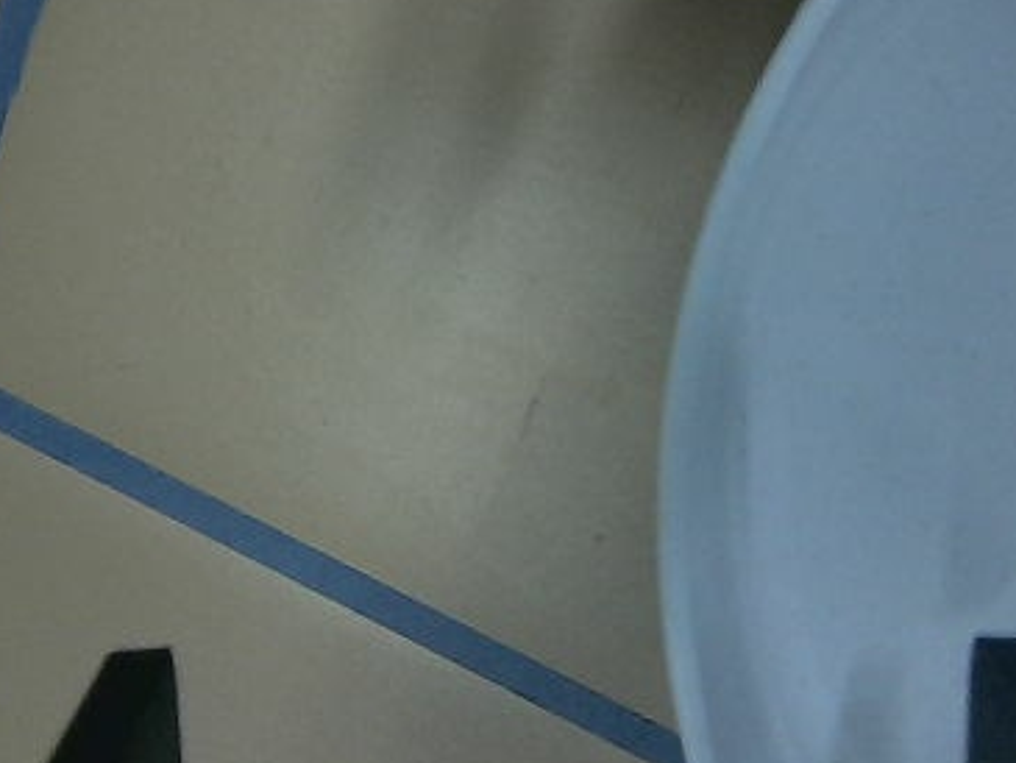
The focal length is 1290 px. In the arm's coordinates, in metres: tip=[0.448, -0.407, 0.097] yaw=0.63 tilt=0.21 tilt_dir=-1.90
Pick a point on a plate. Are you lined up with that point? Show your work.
Plate: pixel (1009, 371)
Spot straight below the gripper: (616, 377)
Error right in the picture ≈ 0.071 m
Error up in the picture ≈ 0.009 m
Picture right, in the arm's axes = (cos(yaw), sin(yaw)) = (cos(0.63), sin(0.63)) = (0.808, 0.589)
Picture up, in the arm's axes = (-sin(yaw), cos(yaw)) = (-0.589, 0.808)
Move = error right · picture right + error up · picture up = 0.071 · (0.808, 0.589) + 0.009 · (-0.589, 0.808) = (0.052, 0.049) m
New position = tip + move = (0.448, -0.407) + (0.052, 0.049) = (0.500, -0.358) m
Distance to move = √(0.052² + 0.049²) = 0.071 m
Lined up (within 0.02 m)? 0.071 ≥ 0.02, so no
